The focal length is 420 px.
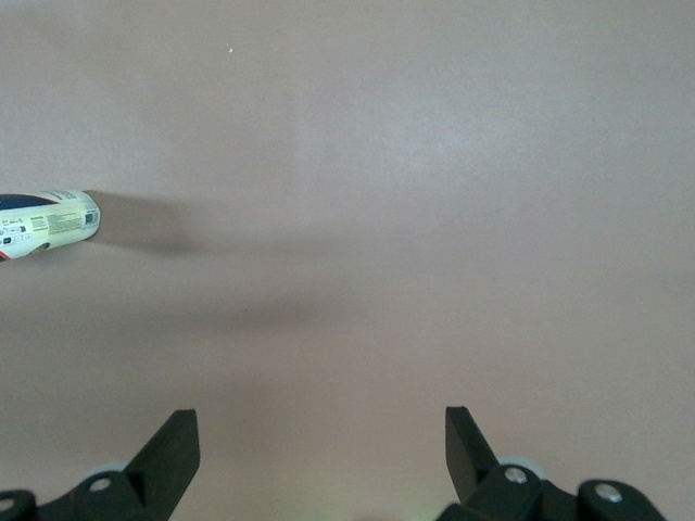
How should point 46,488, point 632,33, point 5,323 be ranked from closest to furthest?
point 632,33, point 5,323, point 46,488

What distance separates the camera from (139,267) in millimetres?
625

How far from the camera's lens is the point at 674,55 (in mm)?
555

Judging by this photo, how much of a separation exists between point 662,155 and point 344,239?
458mm

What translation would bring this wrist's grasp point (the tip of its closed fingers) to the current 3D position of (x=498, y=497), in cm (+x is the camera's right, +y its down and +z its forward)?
(4.6, -0.5, -6.6)

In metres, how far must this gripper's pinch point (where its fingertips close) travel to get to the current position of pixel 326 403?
0.520

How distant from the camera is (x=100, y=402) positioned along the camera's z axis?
665 mm

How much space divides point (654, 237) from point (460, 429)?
0.625 meters

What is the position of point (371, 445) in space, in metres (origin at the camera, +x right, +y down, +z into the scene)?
(0.035, 0.293, 0.669)

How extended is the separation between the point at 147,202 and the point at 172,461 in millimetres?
555

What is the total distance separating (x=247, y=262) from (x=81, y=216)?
0.226 metres

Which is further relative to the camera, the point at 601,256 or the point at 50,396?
the point at 50,396

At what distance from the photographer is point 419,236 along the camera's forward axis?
0.607m

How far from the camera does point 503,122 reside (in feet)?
1.887

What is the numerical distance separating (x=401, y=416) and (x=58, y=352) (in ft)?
1.793

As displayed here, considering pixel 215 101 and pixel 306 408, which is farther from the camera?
pixel 306 408

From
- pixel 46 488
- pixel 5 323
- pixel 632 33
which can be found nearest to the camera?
pixel 632 33

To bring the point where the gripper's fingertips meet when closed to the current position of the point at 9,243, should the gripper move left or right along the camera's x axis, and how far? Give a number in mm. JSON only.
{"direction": "left", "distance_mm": 355}

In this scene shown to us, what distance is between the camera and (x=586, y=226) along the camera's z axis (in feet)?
1.962

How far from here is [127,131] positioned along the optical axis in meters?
0.589

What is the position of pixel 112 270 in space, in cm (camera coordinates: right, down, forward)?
(-35.6, 1.3, 62.6)

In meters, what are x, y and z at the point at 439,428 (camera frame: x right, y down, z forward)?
(0.141, 0.262, 0.661)

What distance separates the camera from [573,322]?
62.5cm

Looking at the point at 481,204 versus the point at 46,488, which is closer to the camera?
the point at 481,204

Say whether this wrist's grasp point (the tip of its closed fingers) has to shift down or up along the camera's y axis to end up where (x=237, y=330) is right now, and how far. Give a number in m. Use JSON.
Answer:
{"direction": "down", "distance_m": 0.044}

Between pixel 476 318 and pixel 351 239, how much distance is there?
22.1 cm

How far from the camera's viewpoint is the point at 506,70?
1.846 feet
